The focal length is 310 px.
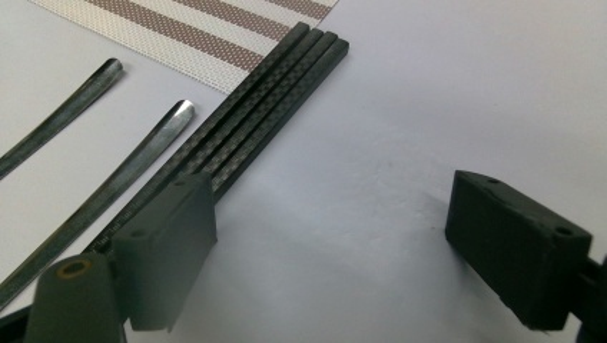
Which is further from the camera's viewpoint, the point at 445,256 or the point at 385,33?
the point at 385,33

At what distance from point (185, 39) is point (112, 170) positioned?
0.234 feet

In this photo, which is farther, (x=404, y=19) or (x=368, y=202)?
(x=404, y=19)

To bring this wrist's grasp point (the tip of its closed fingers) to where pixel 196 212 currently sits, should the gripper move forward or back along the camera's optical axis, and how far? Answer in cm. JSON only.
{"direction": "back", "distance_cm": 3.5}

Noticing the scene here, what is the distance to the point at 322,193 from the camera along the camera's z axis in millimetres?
108

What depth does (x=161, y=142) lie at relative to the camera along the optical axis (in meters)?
0.12

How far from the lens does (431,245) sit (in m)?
0.10

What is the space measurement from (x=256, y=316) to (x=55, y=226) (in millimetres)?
76

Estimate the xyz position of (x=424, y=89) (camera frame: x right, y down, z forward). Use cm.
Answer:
(5.1, -3.4, 12.9)

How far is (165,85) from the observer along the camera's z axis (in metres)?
0.13

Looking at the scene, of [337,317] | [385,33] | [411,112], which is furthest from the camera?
[385,33]

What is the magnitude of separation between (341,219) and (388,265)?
2.0 centimetres

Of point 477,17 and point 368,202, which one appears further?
point 477,17

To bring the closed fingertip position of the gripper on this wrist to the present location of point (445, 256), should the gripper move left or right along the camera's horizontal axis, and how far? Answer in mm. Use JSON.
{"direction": "right", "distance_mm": 36}

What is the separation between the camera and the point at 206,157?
0.11 metres

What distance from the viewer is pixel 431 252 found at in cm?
9.8

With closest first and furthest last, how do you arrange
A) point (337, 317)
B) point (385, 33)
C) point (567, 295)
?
1. point (567, 295)
2. point (337, 317)
3. point (385, 33)

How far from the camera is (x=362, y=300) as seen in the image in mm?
92

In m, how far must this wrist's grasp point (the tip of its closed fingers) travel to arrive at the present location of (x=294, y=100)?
0.04

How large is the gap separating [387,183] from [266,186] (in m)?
0.04

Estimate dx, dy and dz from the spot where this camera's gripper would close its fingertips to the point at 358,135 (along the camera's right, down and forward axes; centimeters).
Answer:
(1.3, -2.0, 0.7)

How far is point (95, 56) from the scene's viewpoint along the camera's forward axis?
14.3cm

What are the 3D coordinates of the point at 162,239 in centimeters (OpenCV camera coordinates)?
(-2.8, 1.4, 6.2)

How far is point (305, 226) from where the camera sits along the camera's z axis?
103mm

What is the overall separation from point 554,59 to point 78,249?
0.20 meters

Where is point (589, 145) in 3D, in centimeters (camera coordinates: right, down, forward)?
(10.7, -0.9, 11.5)
